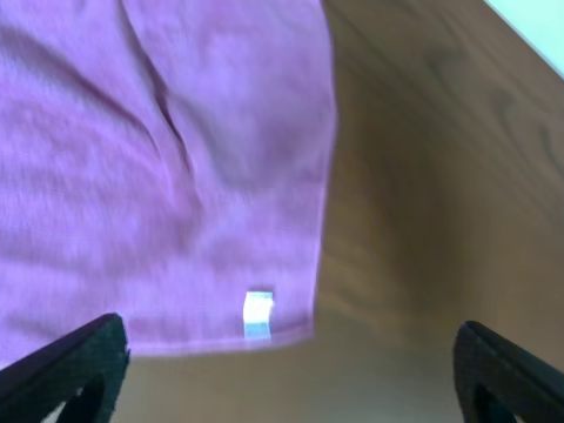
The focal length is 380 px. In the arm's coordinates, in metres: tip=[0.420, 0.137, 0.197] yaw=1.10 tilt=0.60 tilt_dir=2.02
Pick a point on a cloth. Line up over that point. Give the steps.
Cloth: at (131, 200)
Where the gripper would land: (184, 265)
Gap right in the picture ≈ -0.039 m
Gap up in the picture ≈ 0.048 m
Picture right, in the arm's axes = (cos(yaw), sin(yaw)) = (cos(1.10), sin(1.10)) = (0.454, 0.891)
Picture up, in the arm's axes = (-sin(yaw), cos(yaw)) = (-0.891, 0.454)
Move = gap right · picture right + gap up · picture up = -0.039 · (0.454, 0.891) + 0.048 · (-0.891, 0.454) = (-0.060, -0.013) m
Goal = tip + move = (0.420, 0.137) + (-0.060, -0.013) = (0.360, 0.124) m
Length of the move = √((-0.060)² + (-0.013)²) = 0.061 m
Lined up already (within 0.02 m)? 0.061 ≥ 0.02, so no
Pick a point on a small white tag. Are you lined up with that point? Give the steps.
Small white tag: at (259, 300)
Where the gripper would land: (184, 265)
Gap right in the picture ≈ 0.058 m
Gap up in the picture ≈ -0.030 m
Picture right, in the arm's axes = (cos(yaw), sin(yaw)) = (cos(1.10), sin(1.10)) = (0.454, 0.891)
Picture up, in the arm's axes = (-sin(yaw), cos(yaw)) = (-0.891, 0.454)
Move = gap right · picture right + gap up · picture up = 0.058 · (0.454, 0.891) + (-0.030) · (-0.891, 0.454) = (0.053, 0.038) m
Goal = tip + move = (0.420, 0.137) + (0.053, 0.038) = (0.473, 0.175) m
Length of the move = √(0.053² + 0.038²) = 0.065 m
Lined up (within 0.02 m)? 0.065 ≥ 0.02, so no
